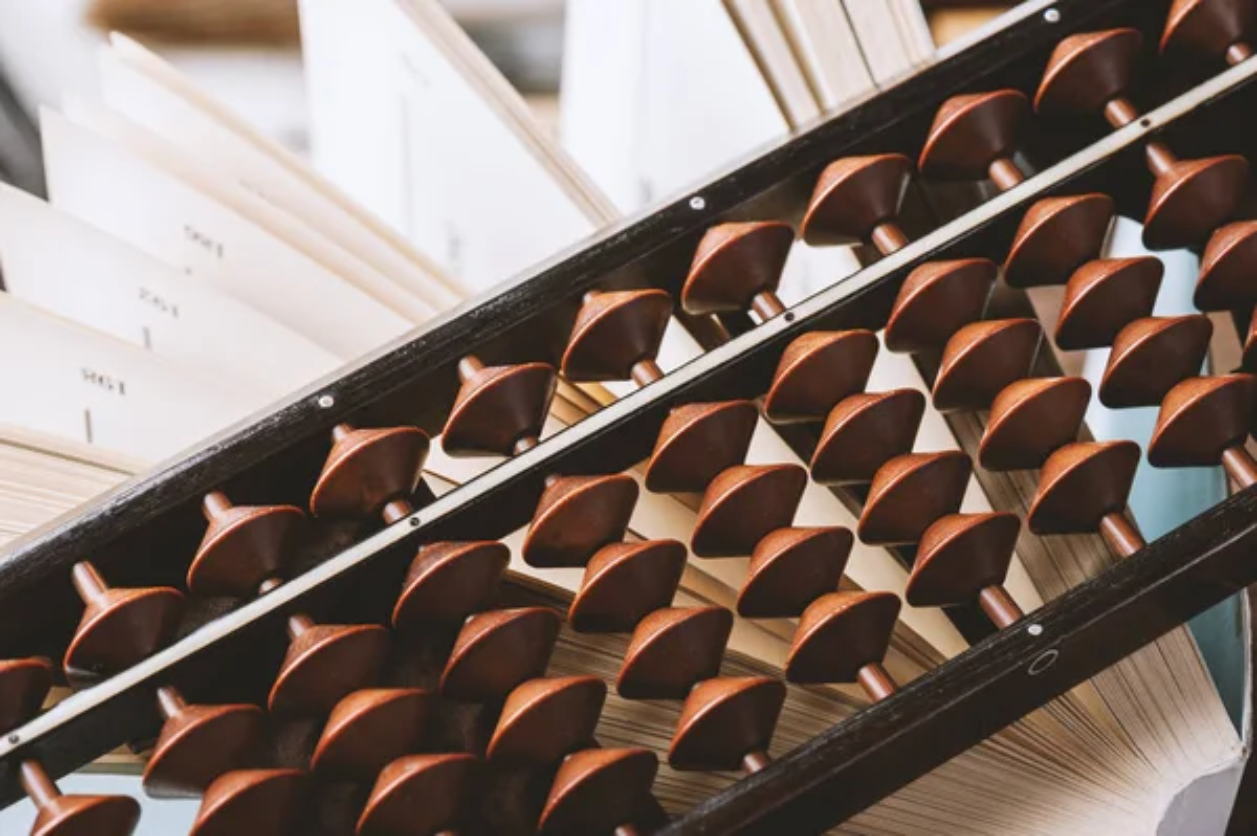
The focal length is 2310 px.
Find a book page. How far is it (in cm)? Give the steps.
Pixel: (248, 204)
Edge pixels: (72, 99), (428, 317)
Size in the image = √((428 - 72)² + (317 - 99)²) = 417 px
Real size ≈ 8.0 cm
Distance = focal length · real size / size in the image = 2310 · 8.0 / 417 = 44.3 cm
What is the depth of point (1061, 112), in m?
0.43
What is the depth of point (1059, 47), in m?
0.43
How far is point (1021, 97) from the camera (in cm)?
42.6
